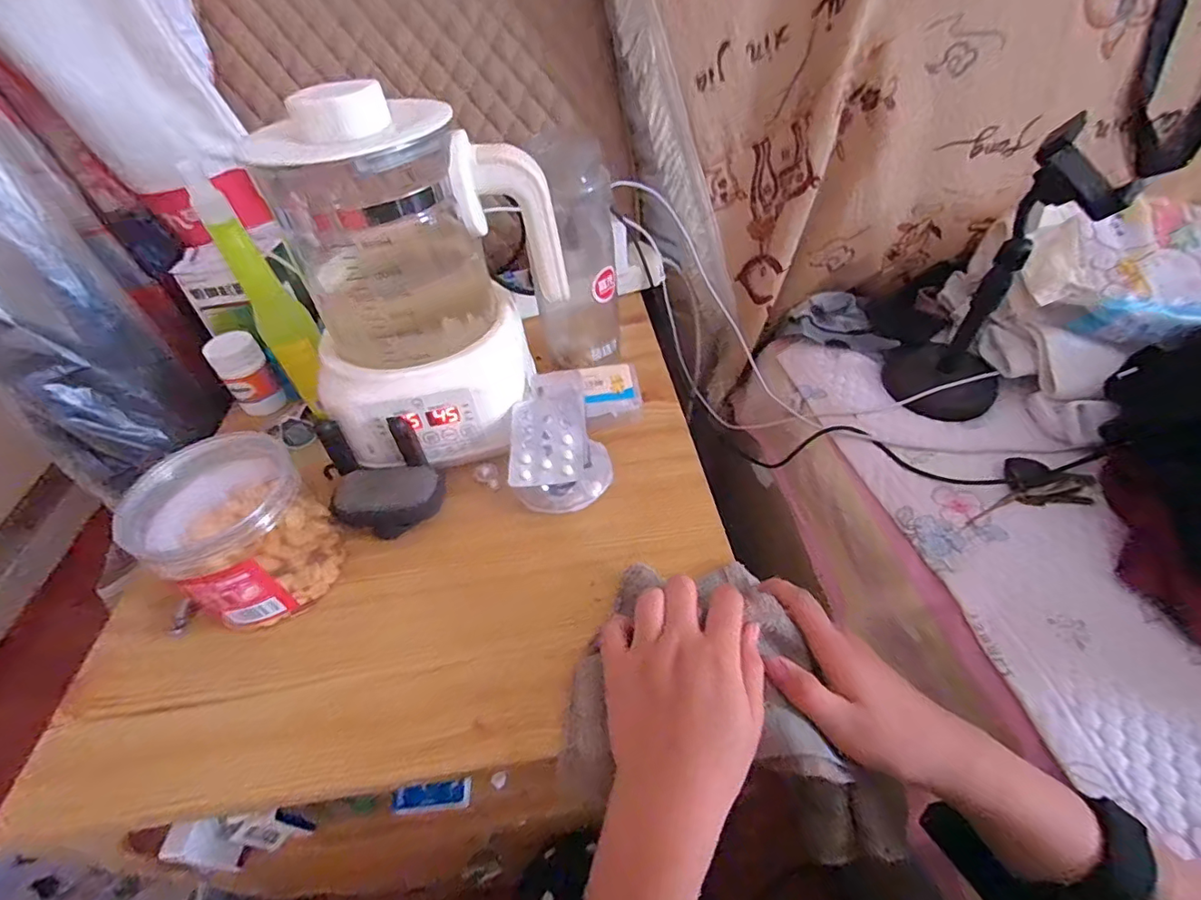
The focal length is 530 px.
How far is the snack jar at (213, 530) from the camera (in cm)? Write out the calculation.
Edge pixels: (174, 452), (285, 618)
True span ~ 13.6 cm
Span in pixels = sqrt((285 - 174)**2 + (618 - 452)**2) = 200 px
Distance = focal length * true span / span in pixels = 530 * 13.6 / 200 = 36.0 cm
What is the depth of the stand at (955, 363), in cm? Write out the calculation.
Edge pixels: (1085, 117), (885, 389)
True span ~ 32.5 cm
Span in pixels = sqrt((1085 - 885)**2 + (389 - 117)**2) = 338 px
Distance = focal length * true span / span in pixels = 530 * 32.5 / 338 = 51.0 cm
